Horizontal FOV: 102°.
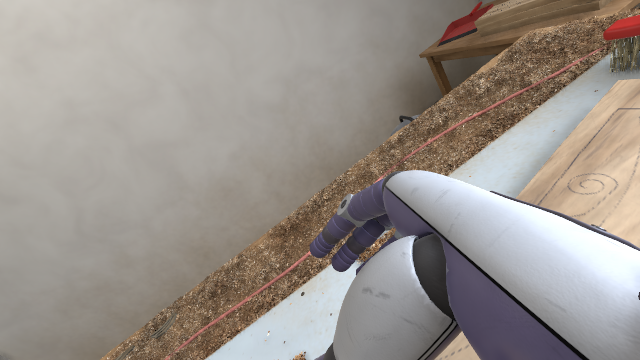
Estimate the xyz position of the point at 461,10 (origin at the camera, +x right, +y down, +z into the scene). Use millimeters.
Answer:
(1143, -1370, 2112)

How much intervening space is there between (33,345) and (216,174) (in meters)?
2.157

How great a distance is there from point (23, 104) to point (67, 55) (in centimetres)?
43.1

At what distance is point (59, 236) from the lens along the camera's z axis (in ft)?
6.485

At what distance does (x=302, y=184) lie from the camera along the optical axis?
229.4 cm

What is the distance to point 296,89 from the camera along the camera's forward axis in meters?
2.020

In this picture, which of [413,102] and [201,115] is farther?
[413,102]

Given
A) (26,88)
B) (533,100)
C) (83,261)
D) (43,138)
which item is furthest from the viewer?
(83,261)

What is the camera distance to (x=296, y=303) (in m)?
0.408

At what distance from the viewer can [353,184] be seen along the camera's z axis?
23.86 inches

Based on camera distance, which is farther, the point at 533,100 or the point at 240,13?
the point at 240,13

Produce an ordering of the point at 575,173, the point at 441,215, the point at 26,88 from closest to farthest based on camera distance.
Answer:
1. the point at 441,215
2. the point at 575,173
3. the point at 26,88

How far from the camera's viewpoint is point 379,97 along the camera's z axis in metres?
2.195

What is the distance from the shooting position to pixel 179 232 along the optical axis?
7.157 ft

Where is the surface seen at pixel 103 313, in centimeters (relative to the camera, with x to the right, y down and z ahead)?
(-187.5, 115.6, 226.4)

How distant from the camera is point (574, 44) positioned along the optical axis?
506mm

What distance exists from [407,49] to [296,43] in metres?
0.905

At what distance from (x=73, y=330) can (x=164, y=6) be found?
107.07 inches

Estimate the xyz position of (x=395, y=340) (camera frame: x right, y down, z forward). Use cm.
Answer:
(2.1, 4.6, 7.4)

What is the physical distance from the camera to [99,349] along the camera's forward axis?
2.370 m

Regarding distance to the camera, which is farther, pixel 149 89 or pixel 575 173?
pixel 149 89

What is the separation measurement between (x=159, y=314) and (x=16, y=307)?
8.256 feet

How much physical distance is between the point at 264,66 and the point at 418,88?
1298mm
